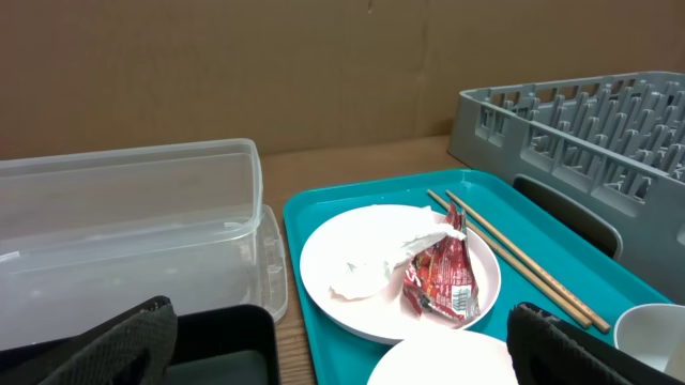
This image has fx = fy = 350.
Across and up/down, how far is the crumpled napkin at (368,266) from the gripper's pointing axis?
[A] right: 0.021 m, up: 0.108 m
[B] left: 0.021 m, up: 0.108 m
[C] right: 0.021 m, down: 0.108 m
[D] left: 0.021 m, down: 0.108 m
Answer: [C] right: 0.021 m, down: 0.108 m
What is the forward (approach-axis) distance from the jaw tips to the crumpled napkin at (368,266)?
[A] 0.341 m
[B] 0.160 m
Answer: [B] 0.160 m
